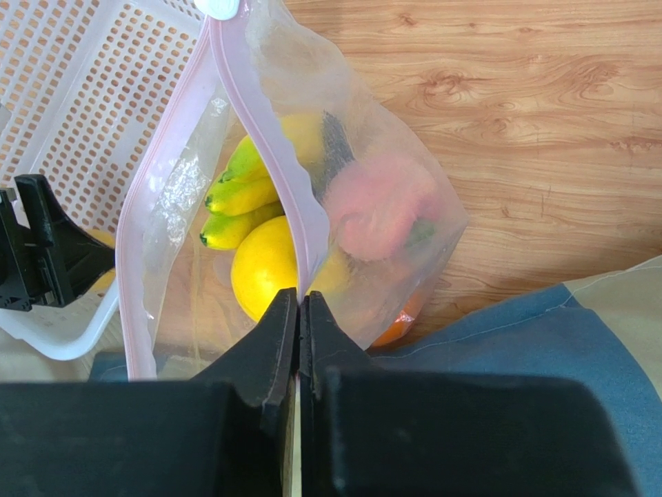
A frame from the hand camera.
[request] Report the depth value at pixel (527,179). Report lengths in millimetres. Roughly is fine. Just the number.
[reply] 389
[request] Compute the norm of the vector from pixel (314,366) to pixel (25,297). Report lengths in millimetres. Roughly is fine. Just the number.
[reply] 308
[request] Compute the depth of pixel (25,297) in camera coordinates. Report lengths in millimetres. Roughly is fine. Just the number.
[reply] 302
